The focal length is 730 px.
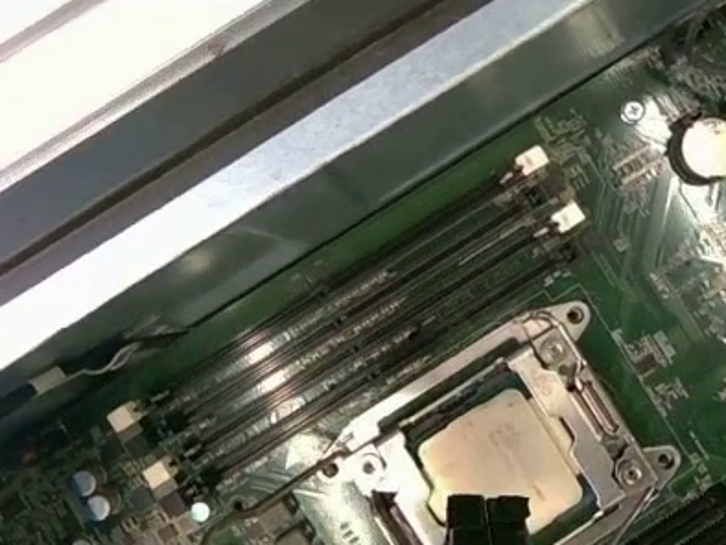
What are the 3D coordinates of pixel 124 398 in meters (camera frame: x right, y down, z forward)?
(-0.077, 0.041, 0.248)

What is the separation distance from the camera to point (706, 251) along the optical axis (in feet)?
0.755

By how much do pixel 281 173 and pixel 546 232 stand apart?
15.1 centimetres

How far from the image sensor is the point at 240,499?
24.6cm

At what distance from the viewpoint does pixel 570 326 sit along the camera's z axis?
233mm

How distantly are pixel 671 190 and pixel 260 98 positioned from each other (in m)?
0.180

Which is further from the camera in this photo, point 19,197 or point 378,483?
point 378,483

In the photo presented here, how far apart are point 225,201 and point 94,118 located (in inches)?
7.99

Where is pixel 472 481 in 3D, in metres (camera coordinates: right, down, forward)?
(0.035, 0.066, 0.231)

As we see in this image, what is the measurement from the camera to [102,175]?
0.309 feet

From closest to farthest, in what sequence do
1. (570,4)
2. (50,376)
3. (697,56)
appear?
(570,4), (50,376), (697,56)

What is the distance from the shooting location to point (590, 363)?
234mm

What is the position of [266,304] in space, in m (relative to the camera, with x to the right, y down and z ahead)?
(-0.031, 0.010, 0.244)

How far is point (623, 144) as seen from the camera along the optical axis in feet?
0.764

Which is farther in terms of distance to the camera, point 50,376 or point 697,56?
point 697,56

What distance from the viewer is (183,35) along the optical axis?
0.269 meters

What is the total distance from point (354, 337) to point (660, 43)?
0.458 ft

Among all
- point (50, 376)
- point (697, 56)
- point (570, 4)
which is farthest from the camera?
point (697, 56)

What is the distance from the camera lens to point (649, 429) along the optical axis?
0.762 feet

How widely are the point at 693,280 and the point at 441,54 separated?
0.174 m

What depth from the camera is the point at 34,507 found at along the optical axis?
0.827ft

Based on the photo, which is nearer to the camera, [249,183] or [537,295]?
[249,183]

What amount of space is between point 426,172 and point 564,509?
0.378 ft
